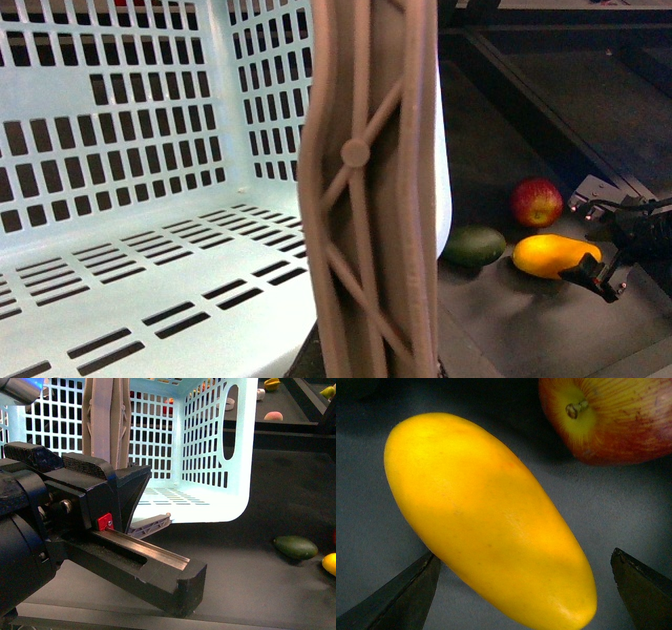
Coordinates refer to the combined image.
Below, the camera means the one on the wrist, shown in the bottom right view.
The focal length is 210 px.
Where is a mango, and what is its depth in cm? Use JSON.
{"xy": [488, 520], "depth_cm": 7.5}
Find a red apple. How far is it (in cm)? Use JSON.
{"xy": [609, 419], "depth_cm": 7.7}
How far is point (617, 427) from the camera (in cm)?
7.6
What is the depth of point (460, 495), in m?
0.074
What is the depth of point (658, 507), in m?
0.147
